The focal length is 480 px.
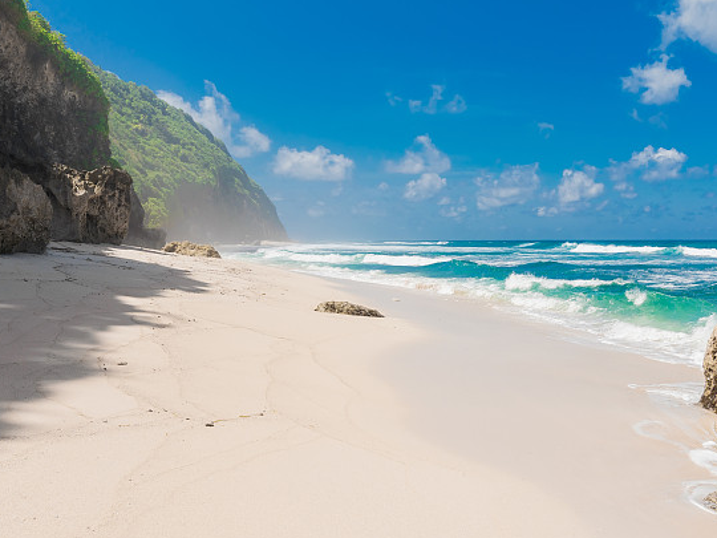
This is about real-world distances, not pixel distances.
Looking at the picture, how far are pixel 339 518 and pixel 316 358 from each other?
3.56 m

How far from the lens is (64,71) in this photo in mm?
29949

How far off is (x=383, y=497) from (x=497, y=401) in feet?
8.20

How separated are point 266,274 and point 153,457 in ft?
48.7

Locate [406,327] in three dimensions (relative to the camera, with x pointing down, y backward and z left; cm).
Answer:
(112, -907, -96)

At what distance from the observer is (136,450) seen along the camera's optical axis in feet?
9.34

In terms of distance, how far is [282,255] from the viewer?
42692mm

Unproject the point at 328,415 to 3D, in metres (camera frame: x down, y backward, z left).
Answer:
(1.21, -3.97, 0.23)

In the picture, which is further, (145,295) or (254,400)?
(145,295)

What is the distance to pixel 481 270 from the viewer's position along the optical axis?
93.2ft

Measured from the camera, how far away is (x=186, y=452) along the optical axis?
291 centimetres

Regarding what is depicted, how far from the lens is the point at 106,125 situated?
32.2m

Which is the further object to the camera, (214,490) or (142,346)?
(142,346)

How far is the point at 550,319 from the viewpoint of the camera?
1154 centimetres

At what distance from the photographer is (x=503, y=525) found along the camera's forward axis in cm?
240

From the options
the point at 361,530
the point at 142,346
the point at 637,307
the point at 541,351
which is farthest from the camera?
the point at 637,307

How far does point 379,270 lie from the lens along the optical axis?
30424mm

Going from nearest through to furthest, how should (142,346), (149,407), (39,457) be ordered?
(39,457) < (149,407) < (142,346)

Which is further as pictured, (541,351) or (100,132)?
(100,132)

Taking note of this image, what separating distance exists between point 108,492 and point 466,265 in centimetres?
3188

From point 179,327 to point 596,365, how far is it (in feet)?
18.6

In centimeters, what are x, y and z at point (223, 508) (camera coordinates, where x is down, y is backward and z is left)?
(114, -234, 63)

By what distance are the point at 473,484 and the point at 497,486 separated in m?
0.16
